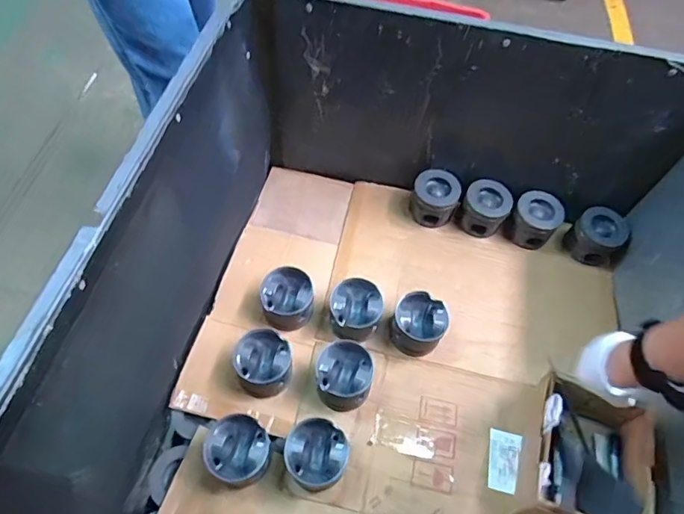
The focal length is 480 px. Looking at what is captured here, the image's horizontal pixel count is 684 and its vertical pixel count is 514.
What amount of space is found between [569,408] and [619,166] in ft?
1.39

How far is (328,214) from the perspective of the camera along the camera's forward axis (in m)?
0.96

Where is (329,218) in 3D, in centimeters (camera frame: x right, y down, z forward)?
(-2.4, -7.6, 95.3)

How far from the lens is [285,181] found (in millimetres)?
1013

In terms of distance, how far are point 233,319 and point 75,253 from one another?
0.40 metres

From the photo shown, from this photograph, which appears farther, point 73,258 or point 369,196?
point 369,196

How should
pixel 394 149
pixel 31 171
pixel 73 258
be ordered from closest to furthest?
pixel 73 258 < pixel 394 149 < pixel 31 171

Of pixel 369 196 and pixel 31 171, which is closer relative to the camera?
pixel 369 196

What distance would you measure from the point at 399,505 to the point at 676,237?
59.5 centimetres

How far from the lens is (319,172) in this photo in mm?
993

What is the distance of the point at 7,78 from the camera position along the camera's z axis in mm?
1412

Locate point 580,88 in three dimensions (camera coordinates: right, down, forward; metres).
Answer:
(0.365, -0.258, 0.737)

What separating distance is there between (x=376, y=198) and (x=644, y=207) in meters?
0.49

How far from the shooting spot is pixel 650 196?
0.86 m

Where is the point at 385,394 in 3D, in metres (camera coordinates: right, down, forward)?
(0.070, 0.222, 0.777)

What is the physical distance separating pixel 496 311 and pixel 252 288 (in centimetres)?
44.3

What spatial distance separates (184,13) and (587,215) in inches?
31.08

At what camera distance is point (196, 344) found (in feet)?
2.65

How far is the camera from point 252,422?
691mm

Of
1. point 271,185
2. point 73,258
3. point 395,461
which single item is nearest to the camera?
point 73,258

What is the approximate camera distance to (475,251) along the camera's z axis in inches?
36.85

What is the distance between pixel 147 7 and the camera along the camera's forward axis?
719 millimetres

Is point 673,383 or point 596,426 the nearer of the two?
point 673,383
